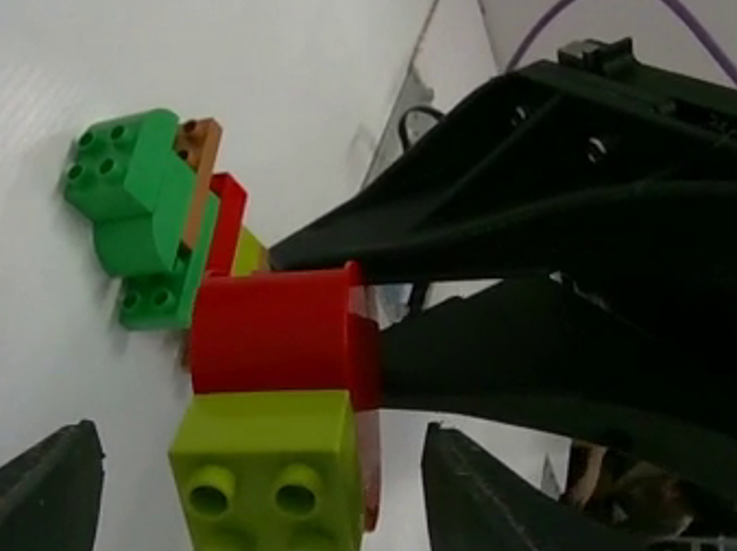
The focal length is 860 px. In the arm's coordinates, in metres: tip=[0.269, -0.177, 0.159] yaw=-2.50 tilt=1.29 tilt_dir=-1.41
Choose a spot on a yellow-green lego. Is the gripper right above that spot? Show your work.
Yellow-green lego: at (267, 469)
Spot straight below the gripper: (235, 447)
Gap right in the image ≈ 0.003 m
Gap up in the image ≈ -0.004 m
Image right, in the arm's axes = (cos(yaw), sin(yaw)) = (cos(-2.50), sin(-2.50)) = (-0.801, -0.598)
Image up, in the arm's axes = (-sin(yaw), cos(yaw)) = (0.598, -0.801)
Move = gap right × image right + gap up × image up = 0.003 × (-0.801, -0.598) + (-0.004) × (0.598, -0.801) = (-0.005, 0.001) m
New position = tip + move = (0.269, -0.177) + (-0.005, 0.001) = (0.264, -0.176) m
Length of the move = √((-0.005)² + 0.001²) = 0.005 m
Lined up (within 0.02 m)? 0.005 < 0.02, so yes
